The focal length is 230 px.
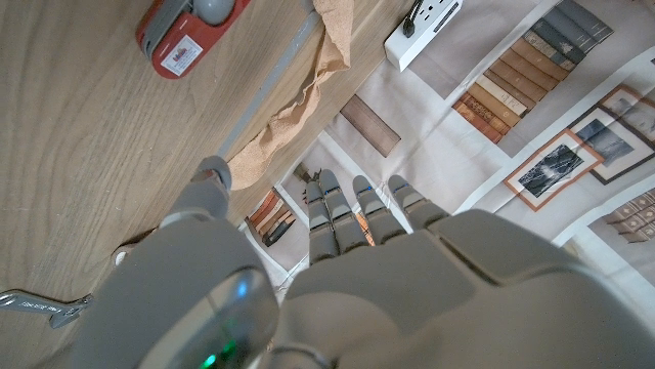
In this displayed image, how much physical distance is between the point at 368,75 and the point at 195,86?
14.89 inches

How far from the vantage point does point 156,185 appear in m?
0.30

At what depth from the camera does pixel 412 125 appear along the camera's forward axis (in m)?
0.48

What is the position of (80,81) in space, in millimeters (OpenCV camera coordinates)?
(-174, -72, 164)

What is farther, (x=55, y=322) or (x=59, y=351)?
(x=59, y=351)

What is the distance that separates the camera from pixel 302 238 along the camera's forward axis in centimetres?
62.3

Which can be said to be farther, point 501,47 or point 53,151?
point 501,47

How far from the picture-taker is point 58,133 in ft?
0.59

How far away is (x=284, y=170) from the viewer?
60.1cm

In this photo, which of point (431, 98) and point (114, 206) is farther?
point (431, 98)

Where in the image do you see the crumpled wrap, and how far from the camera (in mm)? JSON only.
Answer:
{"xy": [297, 108], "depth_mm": 366}

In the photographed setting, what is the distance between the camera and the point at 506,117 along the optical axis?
16.43 inches

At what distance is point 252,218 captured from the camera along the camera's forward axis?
68.8cm

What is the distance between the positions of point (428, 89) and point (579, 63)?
227mm

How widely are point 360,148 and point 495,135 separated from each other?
25.8cm

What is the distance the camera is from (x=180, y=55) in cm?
16.9

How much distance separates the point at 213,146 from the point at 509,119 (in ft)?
1.67

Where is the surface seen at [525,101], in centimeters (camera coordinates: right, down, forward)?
(35.7, -14.2, 40.0)
